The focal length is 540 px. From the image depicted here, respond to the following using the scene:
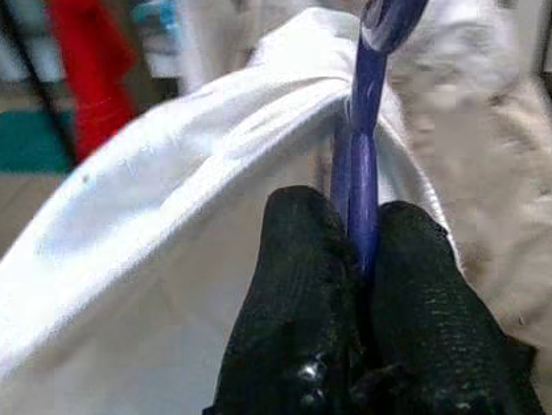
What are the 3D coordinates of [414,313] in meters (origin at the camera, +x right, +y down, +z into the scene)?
(0.016, 0.013, 0.064)

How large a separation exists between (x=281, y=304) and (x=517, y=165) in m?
0.389

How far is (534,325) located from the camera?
514 millimetres

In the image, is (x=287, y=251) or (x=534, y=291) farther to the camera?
(x=534, y=291)

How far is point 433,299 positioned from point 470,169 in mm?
396

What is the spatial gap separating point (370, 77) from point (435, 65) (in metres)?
0.336

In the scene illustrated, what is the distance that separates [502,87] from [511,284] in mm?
193

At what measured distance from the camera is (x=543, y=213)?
0.413 m

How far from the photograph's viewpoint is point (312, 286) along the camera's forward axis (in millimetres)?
65

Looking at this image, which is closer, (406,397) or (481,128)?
(406,397)

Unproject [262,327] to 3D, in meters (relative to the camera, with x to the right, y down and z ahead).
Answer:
(-0.002, 0.013, 0.061)

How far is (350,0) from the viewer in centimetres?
53.0

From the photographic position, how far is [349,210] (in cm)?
8.3

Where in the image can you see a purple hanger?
[390,7]

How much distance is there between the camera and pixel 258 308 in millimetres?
64

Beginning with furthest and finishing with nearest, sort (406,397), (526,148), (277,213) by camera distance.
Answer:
(526,148) > (277,213) > (406,397)

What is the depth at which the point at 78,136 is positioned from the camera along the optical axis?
56.6 centimetres

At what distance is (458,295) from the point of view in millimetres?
67
